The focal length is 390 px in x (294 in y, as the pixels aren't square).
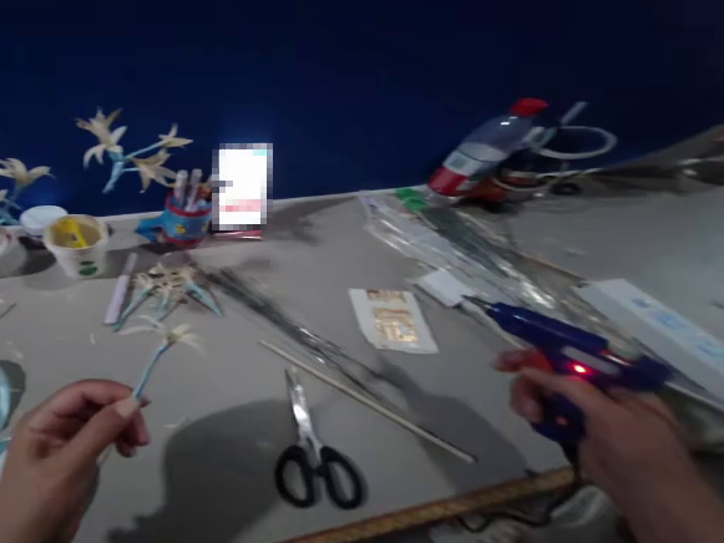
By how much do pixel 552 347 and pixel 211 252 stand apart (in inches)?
13.68

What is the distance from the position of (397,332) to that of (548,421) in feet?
0.534

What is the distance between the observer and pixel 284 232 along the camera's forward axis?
60.2 centimetres

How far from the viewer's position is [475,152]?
69.2 cm

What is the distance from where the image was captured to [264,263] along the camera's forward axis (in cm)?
54.5

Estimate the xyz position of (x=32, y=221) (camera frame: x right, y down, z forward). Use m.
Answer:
(-0.385, -0.074, 0.375)

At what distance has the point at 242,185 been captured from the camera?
51.9cm

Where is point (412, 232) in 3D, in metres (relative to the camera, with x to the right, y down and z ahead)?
(0.070, -0.080, 0.684)

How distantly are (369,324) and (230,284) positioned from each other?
17.2cm

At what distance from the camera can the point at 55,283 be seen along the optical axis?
390mm

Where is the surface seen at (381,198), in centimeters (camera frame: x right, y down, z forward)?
(3.3, -16.3, 73.1)

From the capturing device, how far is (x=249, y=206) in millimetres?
526

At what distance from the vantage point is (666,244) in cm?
87.3

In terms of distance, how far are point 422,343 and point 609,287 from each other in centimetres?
29.7

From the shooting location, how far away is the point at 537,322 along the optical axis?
41.8 centimetres

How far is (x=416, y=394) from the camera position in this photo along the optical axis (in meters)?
0.506
